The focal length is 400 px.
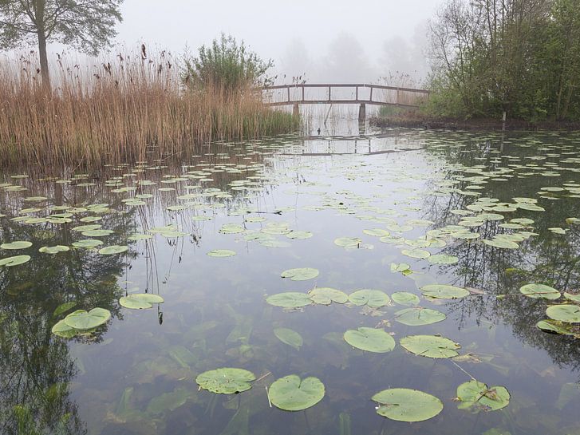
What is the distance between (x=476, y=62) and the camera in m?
8.87

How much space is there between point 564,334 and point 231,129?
21.6ft

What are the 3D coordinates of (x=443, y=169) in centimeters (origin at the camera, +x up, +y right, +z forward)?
(50, 162, 414)

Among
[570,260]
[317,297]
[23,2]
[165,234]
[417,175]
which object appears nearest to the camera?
[317,297]

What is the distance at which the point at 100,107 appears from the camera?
4.60 meters

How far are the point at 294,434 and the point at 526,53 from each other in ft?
32.4

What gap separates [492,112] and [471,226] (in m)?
8.30

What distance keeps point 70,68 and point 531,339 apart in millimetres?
5271

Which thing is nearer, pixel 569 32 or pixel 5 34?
pixel 569 32

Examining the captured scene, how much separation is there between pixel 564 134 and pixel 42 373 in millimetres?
9239

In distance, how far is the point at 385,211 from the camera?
258 centimetres

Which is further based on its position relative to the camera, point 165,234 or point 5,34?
point 5,34

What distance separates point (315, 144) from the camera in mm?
6988

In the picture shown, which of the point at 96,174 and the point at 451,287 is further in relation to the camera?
the point at 96,174

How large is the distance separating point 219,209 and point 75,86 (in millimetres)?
3137

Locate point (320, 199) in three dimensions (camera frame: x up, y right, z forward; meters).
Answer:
(0.13, 0.23, 2.95)

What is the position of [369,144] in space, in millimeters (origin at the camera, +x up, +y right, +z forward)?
(1290, 1418, 7013)

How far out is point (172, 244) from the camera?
2075 millimetres

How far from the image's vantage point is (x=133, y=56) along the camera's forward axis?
5.24 meters

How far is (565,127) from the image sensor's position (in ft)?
28.8

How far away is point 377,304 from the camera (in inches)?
54.7

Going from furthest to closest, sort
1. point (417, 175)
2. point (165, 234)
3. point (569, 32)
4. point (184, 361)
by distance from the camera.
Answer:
point (569, 32), point (417, 175), point (165, 234), point (184, 361)

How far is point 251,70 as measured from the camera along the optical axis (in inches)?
371
